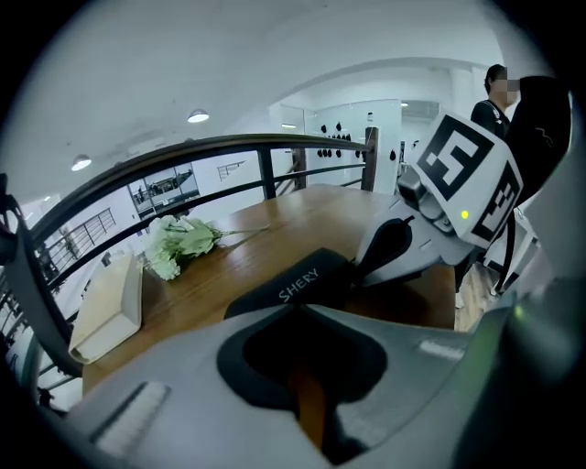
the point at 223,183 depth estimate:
192.9 cm
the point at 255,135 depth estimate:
53.3 cm
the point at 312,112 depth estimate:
328.8 cm
